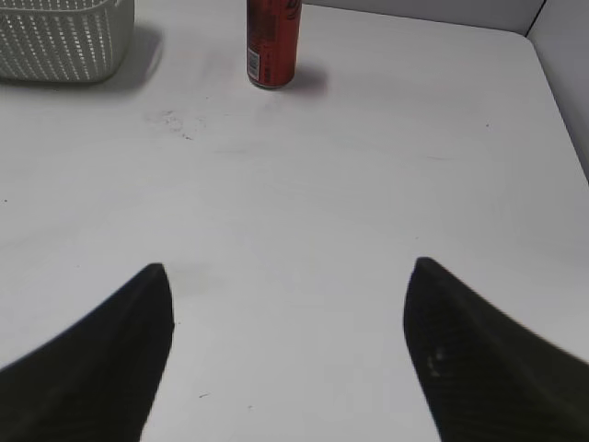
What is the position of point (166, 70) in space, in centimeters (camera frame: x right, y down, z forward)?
(-14.3, -14.7, 49.8)

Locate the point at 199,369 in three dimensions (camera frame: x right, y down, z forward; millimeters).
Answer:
(-64, 108, 297)

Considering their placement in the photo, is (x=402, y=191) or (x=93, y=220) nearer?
(x=93, y=220)

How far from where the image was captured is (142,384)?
9.8cm

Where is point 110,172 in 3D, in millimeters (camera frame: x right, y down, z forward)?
(-163, -28, 399)

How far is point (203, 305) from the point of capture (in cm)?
32.5

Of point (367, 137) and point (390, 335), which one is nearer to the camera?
point (390, 335)

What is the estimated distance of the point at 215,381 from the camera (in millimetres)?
293

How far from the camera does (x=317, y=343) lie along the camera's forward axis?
0.313m

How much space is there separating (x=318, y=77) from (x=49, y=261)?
0.327m

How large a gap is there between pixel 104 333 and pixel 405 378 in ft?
0.856

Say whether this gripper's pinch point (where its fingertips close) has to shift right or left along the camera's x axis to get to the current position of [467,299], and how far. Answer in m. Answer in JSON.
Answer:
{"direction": "right", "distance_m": 0.038}

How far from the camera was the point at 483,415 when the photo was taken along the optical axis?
8.2cm

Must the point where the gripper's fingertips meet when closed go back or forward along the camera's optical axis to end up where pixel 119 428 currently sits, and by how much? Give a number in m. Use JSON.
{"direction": "back", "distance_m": 0.036}

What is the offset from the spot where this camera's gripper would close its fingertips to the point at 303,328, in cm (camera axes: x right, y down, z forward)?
(0.6, 6.2, 19.8)

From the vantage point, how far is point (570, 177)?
436mm

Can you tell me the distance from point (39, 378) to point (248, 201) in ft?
1.053

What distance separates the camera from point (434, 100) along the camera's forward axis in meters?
0.498

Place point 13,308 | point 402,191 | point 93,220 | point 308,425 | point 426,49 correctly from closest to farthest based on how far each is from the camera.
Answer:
1. point 308,425
2. point 13,308
3. point 93,220
4. point 402,191
5. point 426,49

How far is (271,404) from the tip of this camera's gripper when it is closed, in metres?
0.194

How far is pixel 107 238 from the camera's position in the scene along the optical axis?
35.6 cm

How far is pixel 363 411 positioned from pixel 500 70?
1.429 feet

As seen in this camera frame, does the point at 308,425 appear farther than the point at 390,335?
No

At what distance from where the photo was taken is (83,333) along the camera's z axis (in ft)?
0.273

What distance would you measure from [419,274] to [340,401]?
20.9 cm

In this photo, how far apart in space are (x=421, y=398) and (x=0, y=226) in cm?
33.6

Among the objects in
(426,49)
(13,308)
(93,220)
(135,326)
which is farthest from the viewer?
(426,49)
